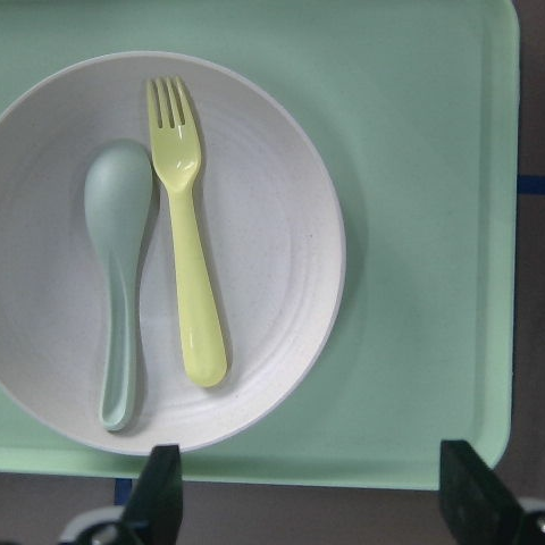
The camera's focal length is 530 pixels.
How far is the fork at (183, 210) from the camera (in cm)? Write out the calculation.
Real size ≈ 15.8 cm
Edge pixels: (167, 77), (204, 386)
Size in pixels = √((204 − 167)² + (386 − 77)²) = 311 px
Depth = focal length × real size ÷ size in pixels = 530 × 15.8 ÷ 311 = 26.9 cm
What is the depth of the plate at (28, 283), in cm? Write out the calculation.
Real size ≈ 19.8 cm
Edge pixels: (147, 52), (147, 452)
Size in pixels = 452 − 52 = 400 px
Depth = focal length × real size ÷ size in pixels = 530 × 19.8 ÷ 400 = 26.2 cm
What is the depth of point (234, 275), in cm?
28.1
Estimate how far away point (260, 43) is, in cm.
28.0
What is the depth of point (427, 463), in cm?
27.9
